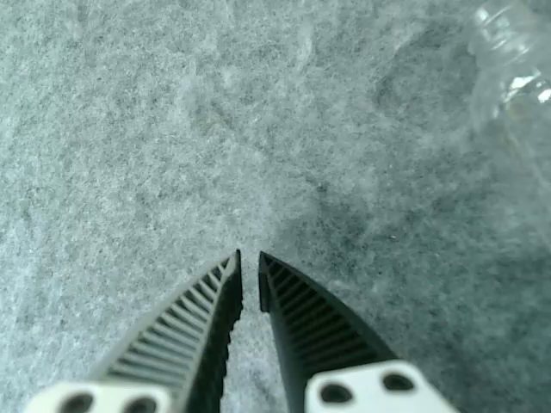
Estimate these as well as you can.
Operator: Am I right that the spot at (127, 233) is closer to the camera than the spot at (361, 275), or not?
Robot: No
Operator: how far away is the bottle at pixel (512, 52) from the spot at (184, 27)
(Unit: centimeters) Round it.
Robot: 12 cm
Operator: The spot at (184, 27): how much farther than the spot at (163, 372), in centimeters? Round it.
Robot: 8 cm
Operator: How far is the spot at (164, 274) from where the picture was taken, in centimeters? Round it.
Robot: 15 cm
